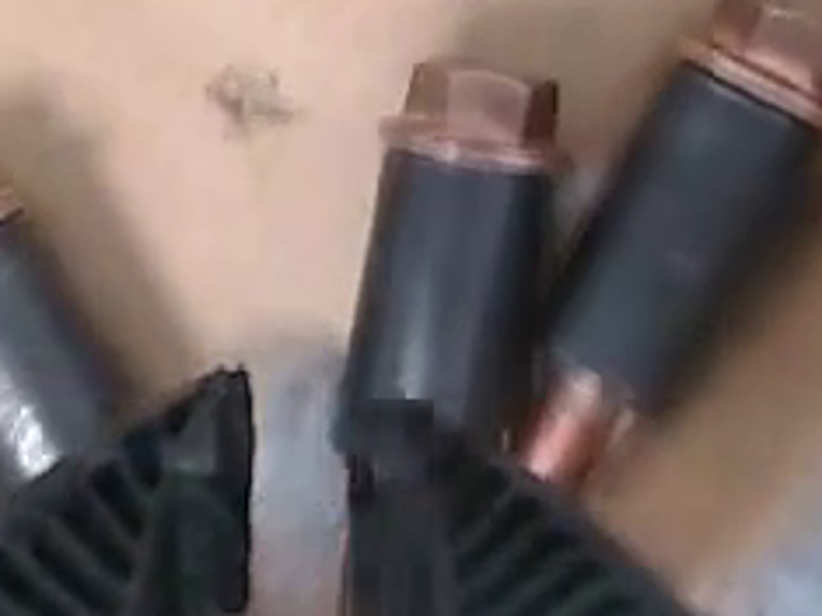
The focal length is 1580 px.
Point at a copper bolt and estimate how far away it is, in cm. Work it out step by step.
Position in the image: (753, 43)
Edges: (751, 91), (792, 9)
Span in pixels = sqrt((792 - 751)^2 + (91 - 9)^2) = 92 px
Actual span ≈ 1.0 cm
Depth = focal length * actual span / span in pixels = 1580 * 1.0 / 92 = 17.2 cm
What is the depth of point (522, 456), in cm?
17.8
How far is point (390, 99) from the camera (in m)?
0.184
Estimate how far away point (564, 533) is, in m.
0.113
